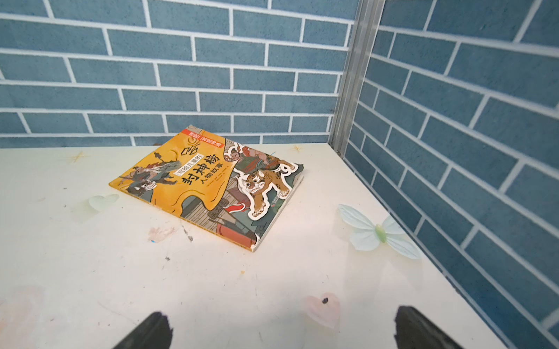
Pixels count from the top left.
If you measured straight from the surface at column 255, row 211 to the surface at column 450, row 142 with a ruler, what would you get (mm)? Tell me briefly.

Roughly 269 mm.

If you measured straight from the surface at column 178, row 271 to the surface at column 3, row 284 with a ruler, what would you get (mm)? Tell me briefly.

Roughly 149 mm.

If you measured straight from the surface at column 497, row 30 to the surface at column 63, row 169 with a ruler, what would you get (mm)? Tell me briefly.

Roughly 585 mm.

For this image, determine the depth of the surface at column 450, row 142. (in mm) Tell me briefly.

I'd estimate 313 mm.

